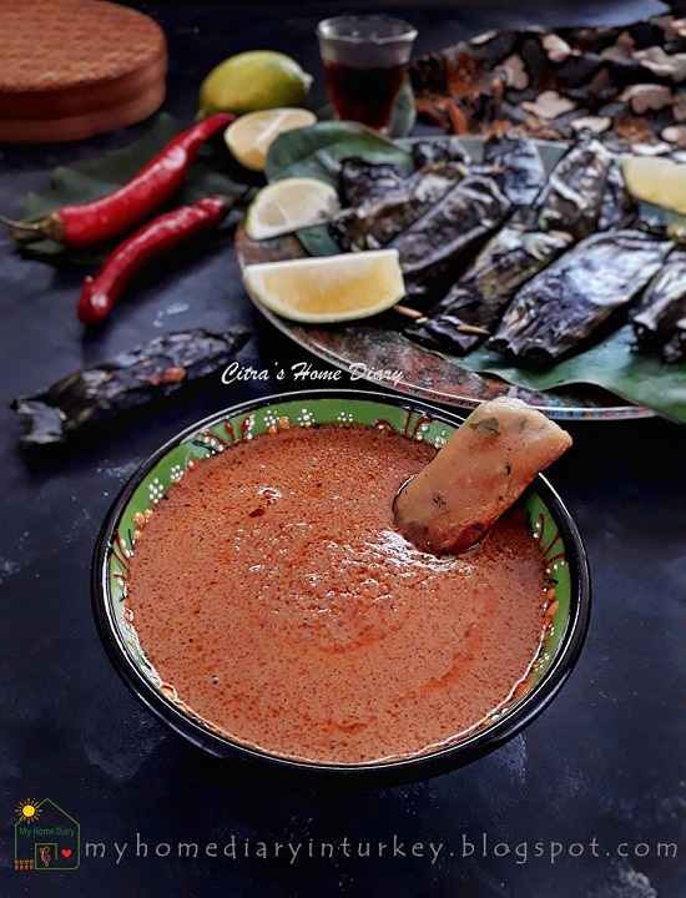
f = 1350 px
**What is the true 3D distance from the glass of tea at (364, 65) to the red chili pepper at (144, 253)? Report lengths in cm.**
About 16.6 cm apart.

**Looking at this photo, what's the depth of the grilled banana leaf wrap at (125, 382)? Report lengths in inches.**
The grilled banana leaf wrap at (125, 382) sits about 21.5 in away.

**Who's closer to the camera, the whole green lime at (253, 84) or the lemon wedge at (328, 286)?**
The lemon wedge is closest.

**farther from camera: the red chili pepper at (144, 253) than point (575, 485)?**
yep

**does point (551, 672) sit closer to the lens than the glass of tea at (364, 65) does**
yep

